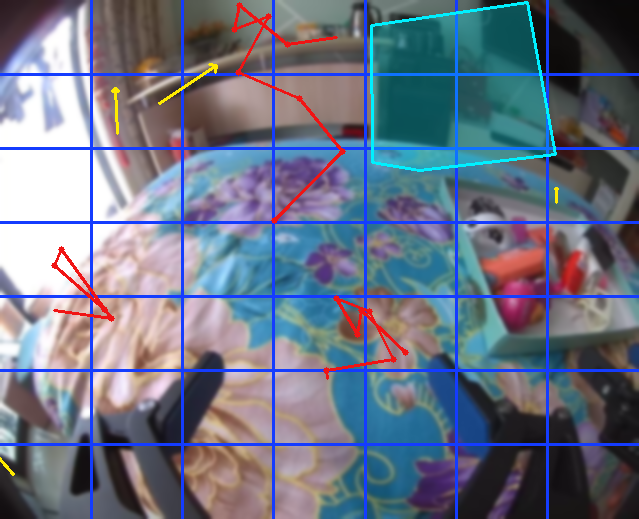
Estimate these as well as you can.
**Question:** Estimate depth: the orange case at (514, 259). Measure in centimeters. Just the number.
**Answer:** 15.9

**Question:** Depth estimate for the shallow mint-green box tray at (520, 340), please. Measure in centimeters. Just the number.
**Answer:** 12.6

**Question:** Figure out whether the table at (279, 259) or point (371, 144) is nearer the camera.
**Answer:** table at (279, 259)

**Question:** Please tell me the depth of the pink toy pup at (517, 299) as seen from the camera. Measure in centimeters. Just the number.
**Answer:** 13.7

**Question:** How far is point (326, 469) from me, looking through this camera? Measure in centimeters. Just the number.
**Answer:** 11.2

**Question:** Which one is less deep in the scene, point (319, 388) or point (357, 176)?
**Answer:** point (319, 388)

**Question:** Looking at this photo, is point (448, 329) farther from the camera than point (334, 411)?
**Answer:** yes

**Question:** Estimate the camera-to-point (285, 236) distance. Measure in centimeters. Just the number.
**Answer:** 24.7

